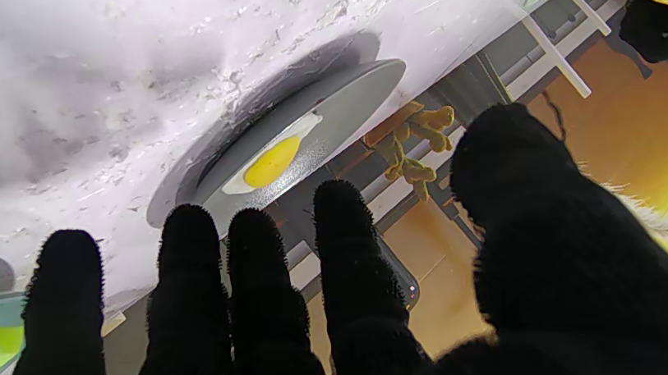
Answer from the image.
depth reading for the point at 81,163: 13.9 centimeters
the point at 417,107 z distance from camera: 69.5 centimeters
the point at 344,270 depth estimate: 12.2 centimeters
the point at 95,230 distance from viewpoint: 19.7 centimeters
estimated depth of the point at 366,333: 11.0 centimeters
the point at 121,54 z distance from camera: 11.0 centimeters
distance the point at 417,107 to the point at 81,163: 60.2 centimeters
